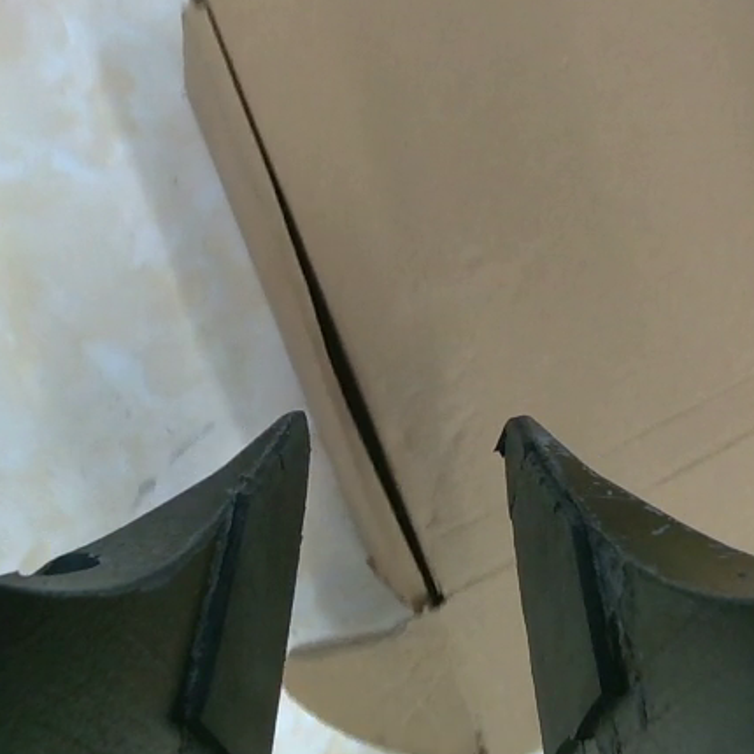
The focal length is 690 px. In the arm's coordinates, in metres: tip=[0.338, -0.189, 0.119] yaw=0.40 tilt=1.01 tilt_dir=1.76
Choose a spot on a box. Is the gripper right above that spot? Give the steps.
Box: pixel (602, 179)
Spot straight below the gripper: (369, 431)
Gap right in the image ≈ 0.074 m
Gap up in the image ≈ 0.078 m
Image right, in the arm's axes = (cos(yaw), sin(yaw)) = (cos(0.40), sin(0.40)) = (0.921, 0.389)
Image up, in the arm's axes = (-sin(yaw), cos(yaw)) = (-0.389, 0.921)
Move = gap right × image right + gap up × image up = 0.074 × (0.921, 0.389) + 0.078 × (-0.389, 0.921) = (0.038, 0.101) m
Target = tip + move = (0.338, -0.189) + (0.038, 0.101) = (0.376, -0.088) m
Distance to move = √(0.038² + 0.101²) = 0.108 m
Lined up (within 0.02 m)? 0.108 ≥ 0.02, so no
